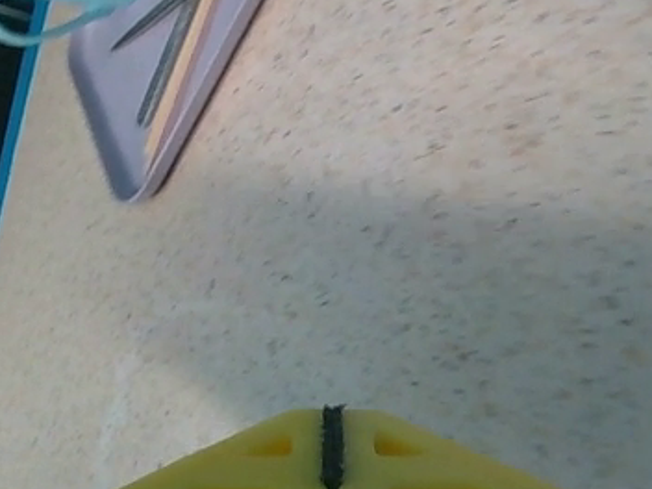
### In terms of distance to the camera, which is greater: the spot at pixel x=497, y=175 or the spot at pixel x=326, y=141?
spot at pixel x=326, y=141

### In terms of distance to the camera, which is greater: the spot at pixel x=376, y=388 or the spot at pixel x=223, y=95?
spot at pixel x=223, y=95

### What distance is the spot at pixel x=91, y=156 from the camera at? In cm, please. Roughly is fine. Just the number.
54

### Estimate the distance from the camera to the spot at pixel x=93, y=278. In cm, please. Roughly is fine. Just the number.
50

### Could you work out the distance between the spot at pixel x=326, y=141 and the spot at pixel x=497, y=175? In cm, please. Roughly is fine. Just the number.
10

### distance camera the spot at pixel x=78, y=25
In cm, please. Roughly is fine. Just the number.
52

